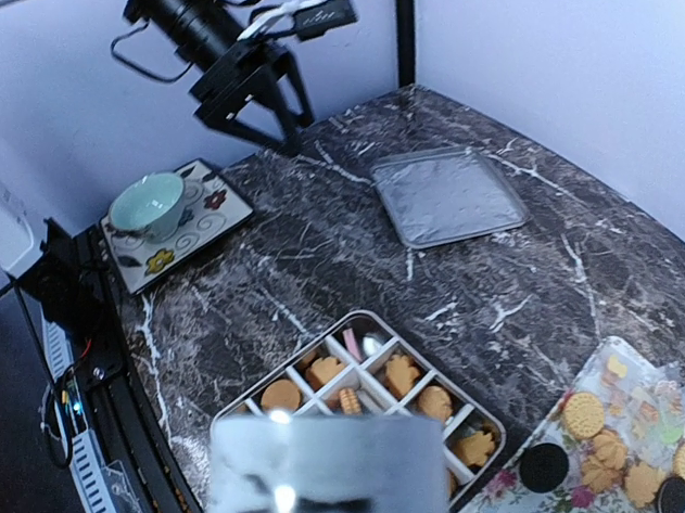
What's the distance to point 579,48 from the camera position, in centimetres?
43.7
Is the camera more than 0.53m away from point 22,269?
no
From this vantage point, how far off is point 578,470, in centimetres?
25.8
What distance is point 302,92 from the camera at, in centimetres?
35.1
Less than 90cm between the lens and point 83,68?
yes
